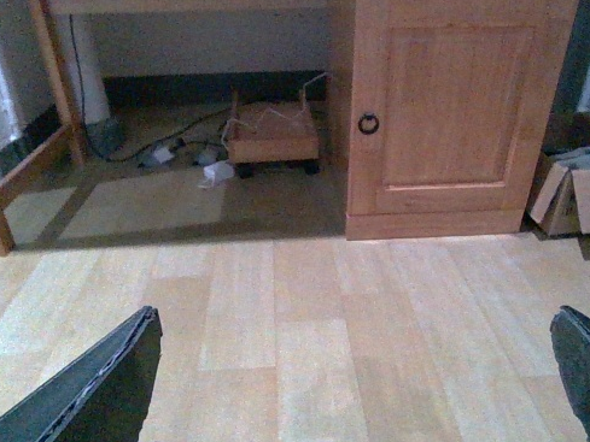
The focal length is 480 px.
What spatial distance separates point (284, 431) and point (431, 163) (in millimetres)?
615

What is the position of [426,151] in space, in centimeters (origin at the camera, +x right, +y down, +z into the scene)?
(27.6, -14.7, 99.6)

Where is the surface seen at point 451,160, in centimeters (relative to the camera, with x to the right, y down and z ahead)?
(33.4, -12.8, 100.8)

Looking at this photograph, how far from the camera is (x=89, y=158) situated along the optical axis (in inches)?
59.02

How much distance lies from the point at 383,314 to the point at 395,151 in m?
0.341

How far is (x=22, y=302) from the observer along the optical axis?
0.943 m

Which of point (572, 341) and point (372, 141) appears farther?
point (372, 141)

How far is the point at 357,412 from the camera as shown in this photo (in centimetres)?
70.7

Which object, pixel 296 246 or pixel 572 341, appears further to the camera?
pixel 296 246

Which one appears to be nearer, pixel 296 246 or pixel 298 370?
pixel 298 370

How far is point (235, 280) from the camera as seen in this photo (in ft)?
3.235

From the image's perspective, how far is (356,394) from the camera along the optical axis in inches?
28.94

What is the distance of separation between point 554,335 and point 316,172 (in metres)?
1.280

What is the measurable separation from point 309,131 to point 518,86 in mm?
631

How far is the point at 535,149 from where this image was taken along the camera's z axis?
0.996 m

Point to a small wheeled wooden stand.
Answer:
(274, 142)

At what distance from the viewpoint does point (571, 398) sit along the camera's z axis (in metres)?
0.092

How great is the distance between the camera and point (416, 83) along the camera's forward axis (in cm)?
92.0
